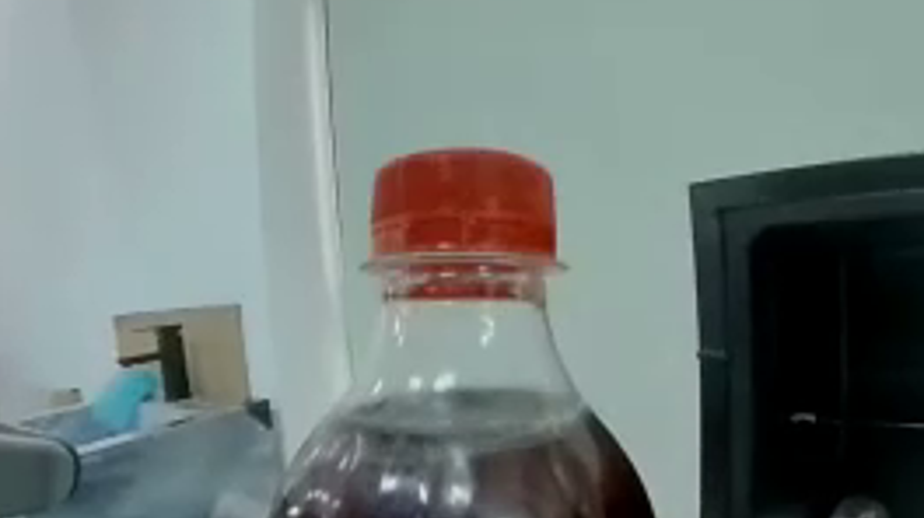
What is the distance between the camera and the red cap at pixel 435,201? 8.5 cm
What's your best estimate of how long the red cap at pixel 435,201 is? 3.1 cm
